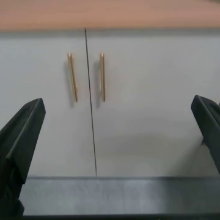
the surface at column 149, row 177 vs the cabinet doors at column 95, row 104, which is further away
The surface at column 149, row 177.
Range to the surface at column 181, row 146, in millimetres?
~791 millimetres.
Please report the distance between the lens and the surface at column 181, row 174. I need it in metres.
~0.936 metres.
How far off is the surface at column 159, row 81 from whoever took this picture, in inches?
~22.8 inches.
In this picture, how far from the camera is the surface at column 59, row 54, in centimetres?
~51.1 centimetres.
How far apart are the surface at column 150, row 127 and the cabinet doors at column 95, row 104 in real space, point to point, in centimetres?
~22.1 centimetres.
